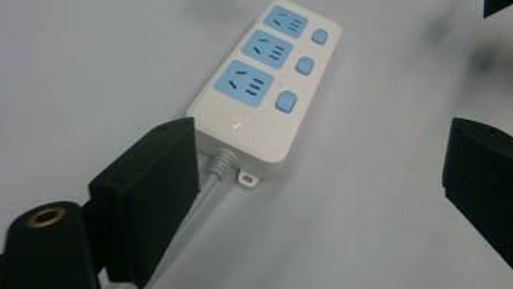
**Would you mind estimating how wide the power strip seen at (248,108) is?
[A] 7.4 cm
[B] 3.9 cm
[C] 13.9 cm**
[A]

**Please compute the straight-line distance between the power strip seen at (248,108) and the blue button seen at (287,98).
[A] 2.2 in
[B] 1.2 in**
[B]

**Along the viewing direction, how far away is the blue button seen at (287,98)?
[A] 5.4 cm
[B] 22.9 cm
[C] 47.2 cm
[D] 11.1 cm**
[B]

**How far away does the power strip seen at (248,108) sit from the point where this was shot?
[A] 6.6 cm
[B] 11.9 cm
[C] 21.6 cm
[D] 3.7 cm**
[C]

